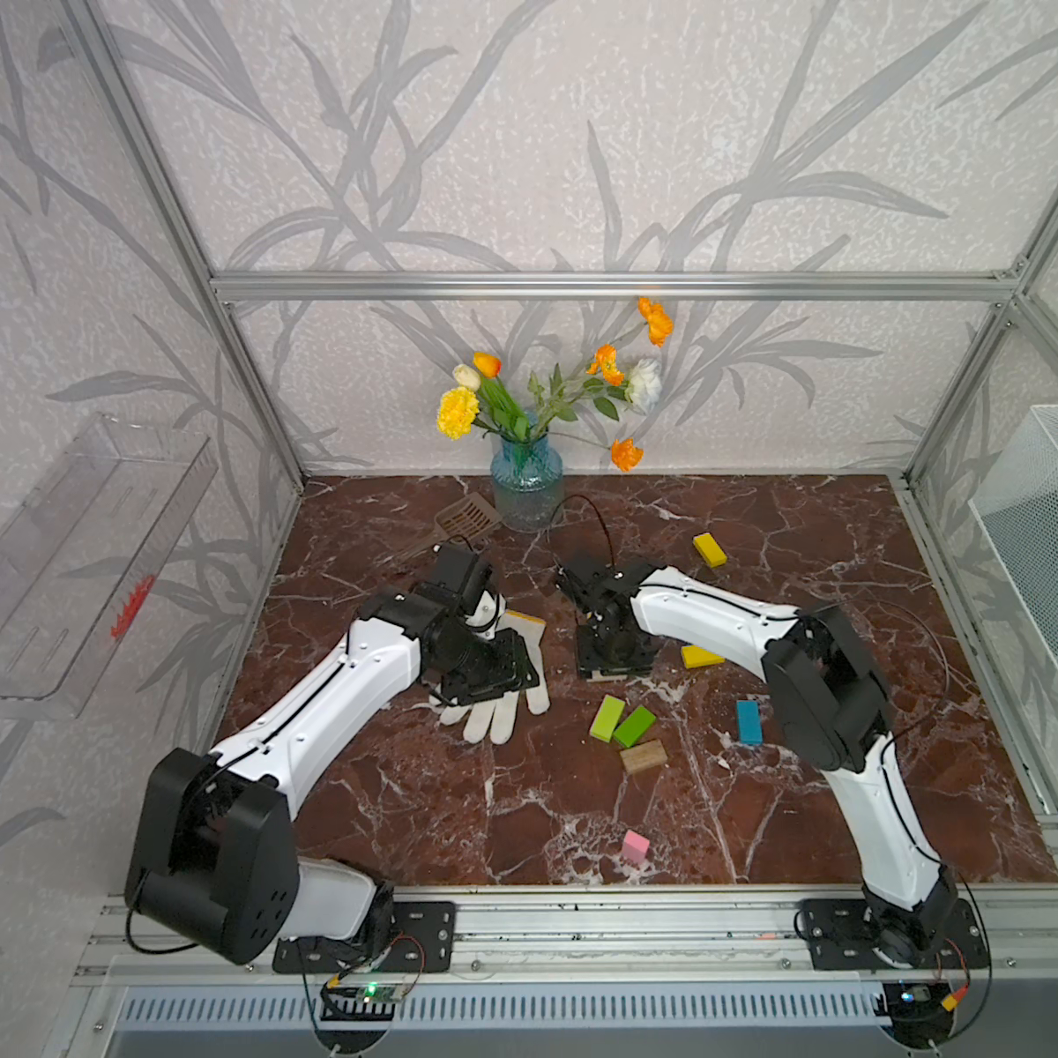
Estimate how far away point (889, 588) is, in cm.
107.5
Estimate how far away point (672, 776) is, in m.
0.87
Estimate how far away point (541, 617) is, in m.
1.02
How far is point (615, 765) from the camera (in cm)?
88.2
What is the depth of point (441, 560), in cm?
68.4
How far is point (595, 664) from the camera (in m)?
0.86
